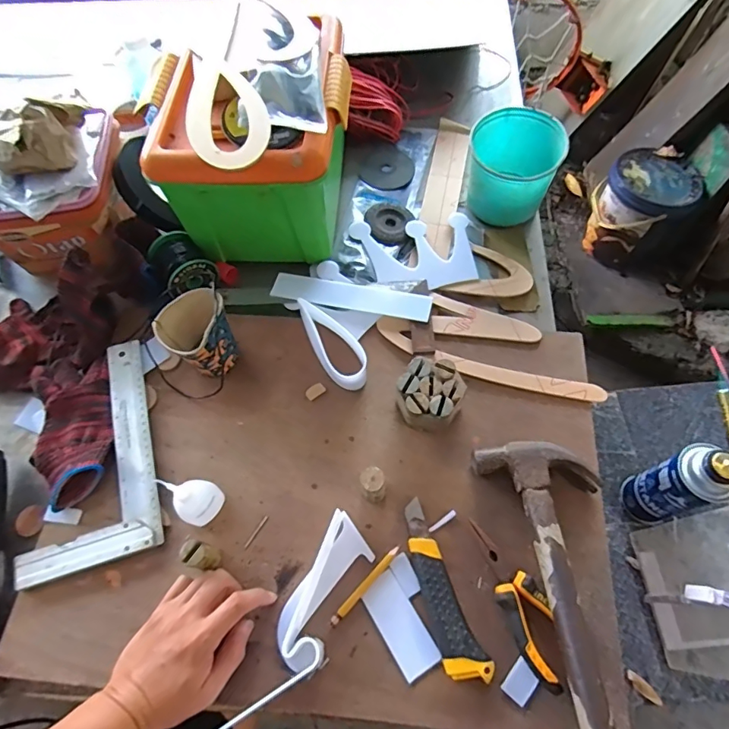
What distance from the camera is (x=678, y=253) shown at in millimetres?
1310

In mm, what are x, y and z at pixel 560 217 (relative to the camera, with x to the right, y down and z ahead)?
(604, -454, 1501)

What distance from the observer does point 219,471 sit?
54.7 cm

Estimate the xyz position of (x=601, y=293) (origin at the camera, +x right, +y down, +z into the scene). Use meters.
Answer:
(0.661, -0.199, 1.358)

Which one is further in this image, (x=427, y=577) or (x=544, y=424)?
(x=544, y=424)

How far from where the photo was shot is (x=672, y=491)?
582 mm

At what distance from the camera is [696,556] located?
0.534 meters

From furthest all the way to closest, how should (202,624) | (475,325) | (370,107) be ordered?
(370,107)
(475,325)
(202,624)

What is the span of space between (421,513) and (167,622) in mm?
262

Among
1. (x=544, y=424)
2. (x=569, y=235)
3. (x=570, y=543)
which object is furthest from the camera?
(x=569, y=235)

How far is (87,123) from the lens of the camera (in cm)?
65.8

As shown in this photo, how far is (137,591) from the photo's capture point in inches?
19.48

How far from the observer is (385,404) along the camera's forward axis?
578mm

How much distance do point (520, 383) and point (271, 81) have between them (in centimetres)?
44.8

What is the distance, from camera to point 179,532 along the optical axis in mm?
518

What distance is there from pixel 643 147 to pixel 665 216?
20.9 cm

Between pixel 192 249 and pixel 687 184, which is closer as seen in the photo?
pixel 192 249

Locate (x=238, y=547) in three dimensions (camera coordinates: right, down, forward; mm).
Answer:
(-134, 193, 513)

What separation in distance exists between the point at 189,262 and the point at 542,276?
469 mm

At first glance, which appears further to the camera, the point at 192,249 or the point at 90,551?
the point at 192,249

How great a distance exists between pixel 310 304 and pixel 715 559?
526 mm

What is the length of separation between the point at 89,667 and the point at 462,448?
0.430 m

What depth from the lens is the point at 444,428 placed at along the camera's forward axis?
558 mm
